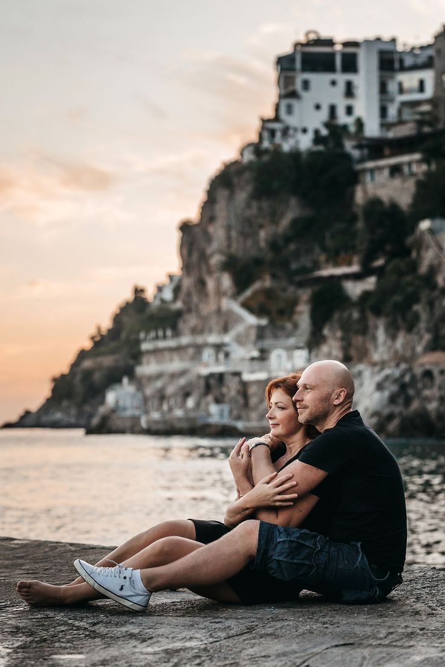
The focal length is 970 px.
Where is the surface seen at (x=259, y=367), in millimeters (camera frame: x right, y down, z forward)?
(2792, 2562, 74375)

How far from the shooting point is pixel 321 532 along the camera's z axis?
5.39 metres

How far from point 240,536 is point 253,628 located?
22.9 inches

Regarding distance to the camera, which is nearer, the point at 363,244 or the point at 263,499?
the point at 263,499

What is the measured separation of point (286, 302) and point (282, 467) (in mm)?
69216

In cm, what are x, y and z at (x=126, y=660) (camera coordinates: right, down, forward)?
(-40, 137, 406)

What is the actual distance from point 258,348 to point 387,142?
18.8 metres

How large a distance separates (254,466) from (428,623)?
1295 millimetres

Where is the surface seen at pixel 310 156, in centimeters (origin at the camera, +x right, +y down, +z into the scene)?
(690, -1391, 7638)

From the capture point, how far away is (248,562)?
5.14 metres

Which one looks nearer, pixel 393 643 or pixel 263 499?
pixel 393 643

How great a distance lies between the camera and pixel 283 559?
16.7ft

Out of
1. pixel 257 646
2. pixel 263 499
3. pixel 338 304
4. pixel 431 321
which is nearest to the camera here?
pixel 257 646

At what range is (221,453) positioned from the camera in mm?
53906

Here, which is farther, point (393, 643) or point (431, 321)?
point (431, 321)

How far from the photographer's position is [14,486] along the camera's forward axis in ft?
114

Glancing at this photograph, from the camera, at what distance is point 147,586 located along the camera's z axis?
5098mm

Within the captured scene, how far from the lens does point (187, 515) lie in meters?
23.1

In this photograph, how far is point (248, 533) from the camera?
511 cm

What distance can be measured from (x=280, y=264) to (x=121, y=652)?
7234cm

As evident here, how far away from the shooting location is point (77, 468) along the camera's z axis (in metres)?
45.2

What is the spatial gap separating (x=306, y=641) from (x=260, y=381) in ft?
226

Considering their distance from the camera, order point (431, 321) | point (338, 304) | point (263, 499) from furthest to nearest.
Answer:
point (338, 304) → point (431, 321) → point (263, 499)
